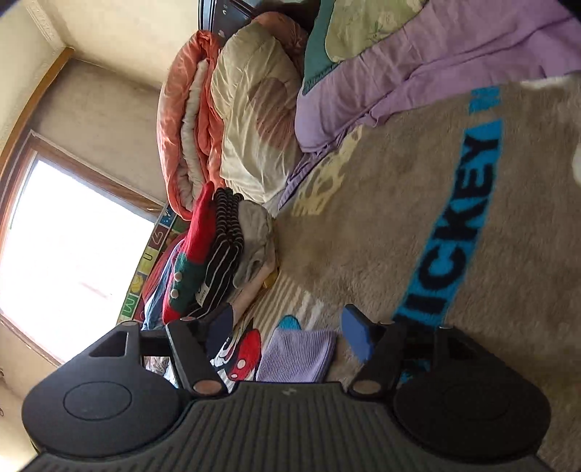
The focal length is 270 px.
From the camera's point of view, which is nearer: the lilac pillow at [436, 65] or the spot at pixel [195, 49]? The lilac pillow at [436, 65] is nearer the lens.
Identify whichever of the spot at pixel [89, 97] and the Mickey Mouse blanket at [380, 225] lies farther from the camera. It's the spot at pixel [89, 97].
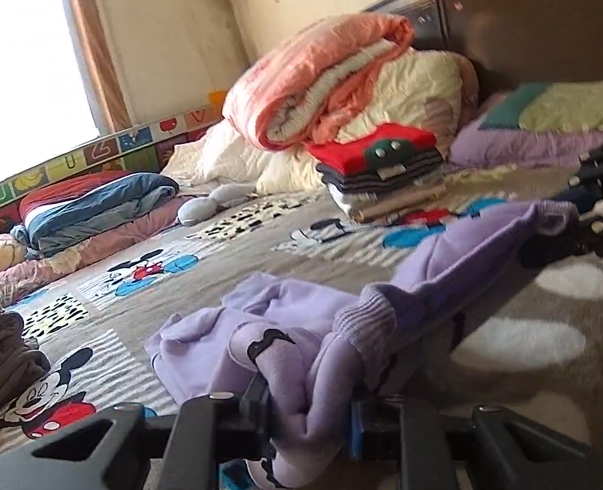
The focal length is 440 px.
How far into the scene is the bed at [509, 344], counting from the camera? Roughly 30.7 cm.
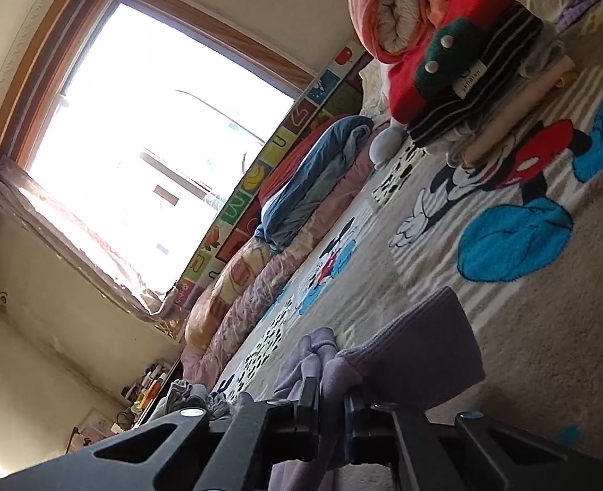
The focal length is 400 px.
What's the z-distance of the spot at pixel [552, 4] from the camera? Around 39.4 cm.
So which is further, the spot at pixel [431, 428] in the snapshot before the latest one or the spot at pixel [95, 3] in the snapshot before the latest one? My answer is the spot at pixel [95, 3] in the snapshot before the latest one.
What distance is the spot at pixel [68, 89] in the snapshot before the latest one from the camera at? I'd say 170.2 cm.
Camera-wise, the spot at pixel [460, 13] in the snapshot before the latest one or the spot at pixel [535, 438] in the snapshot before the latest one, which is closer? Looks like the spot at pixel [535, 438] in the snapshot before the latest one.
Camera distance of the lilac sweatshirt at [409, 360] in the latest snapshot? Roughly 13.7 cm.
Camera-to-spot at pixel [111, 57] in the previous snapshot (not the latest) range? Its depth is about 171.6 cm.
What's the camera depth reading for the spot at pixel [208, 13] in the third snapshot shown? 164.2 cm or so.
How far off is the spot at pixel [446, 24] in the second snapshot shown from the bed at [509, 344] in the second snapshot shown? Close to 120.9 cm.
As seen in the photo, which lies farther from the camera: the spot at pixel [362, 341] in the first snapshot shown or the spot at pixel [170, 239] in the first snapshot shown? The spot at pixel [170, 239] in the first snapshot shown is farther.
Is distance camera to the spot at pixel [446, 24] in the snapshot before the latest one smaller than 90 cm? No
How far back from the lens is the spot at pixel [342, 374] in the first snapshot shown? That's 14.1 cm.
